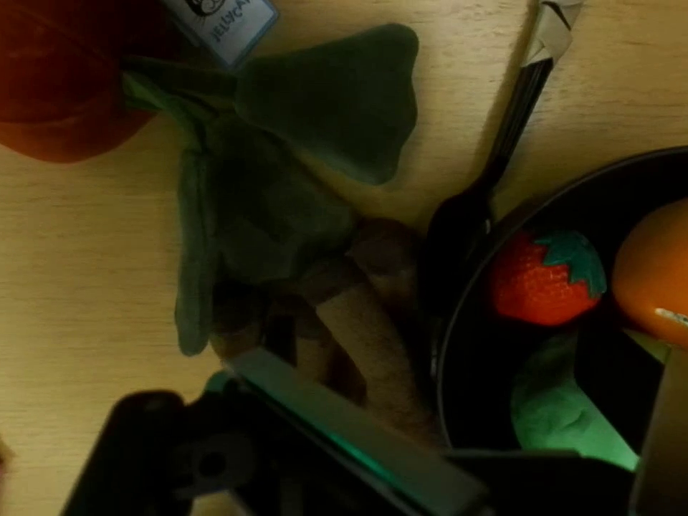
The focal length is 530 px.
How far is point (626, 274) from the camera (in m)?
0.20
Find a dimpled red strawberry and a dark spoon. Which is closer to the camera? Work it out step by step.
Dimpled red strawberry: at (546, 269), depth ≈ 20.3 cm
Dark spoon: at (463, 217), depth ≈ 23.8 cm
Compare the depths: 20.3 < 23.8
Answer: dimpled red strawberry
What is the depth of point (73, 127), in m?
0.18
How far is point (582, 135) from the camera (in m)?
0.24
